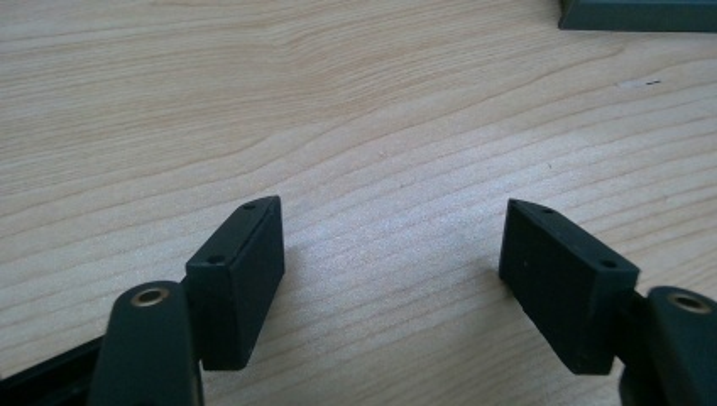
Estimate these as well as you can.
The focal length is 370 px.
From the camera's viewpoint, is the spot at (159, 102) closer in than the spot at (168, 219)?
No
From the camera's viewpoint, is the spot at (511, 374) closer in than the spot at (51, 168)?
Yes
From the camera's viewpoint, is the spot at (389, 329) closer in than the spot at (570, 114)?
Yes
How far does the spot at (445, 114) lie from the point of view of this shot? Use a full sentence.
Seen from the camera, the spot at (445, 114) lies at a depth of 5.5 in.
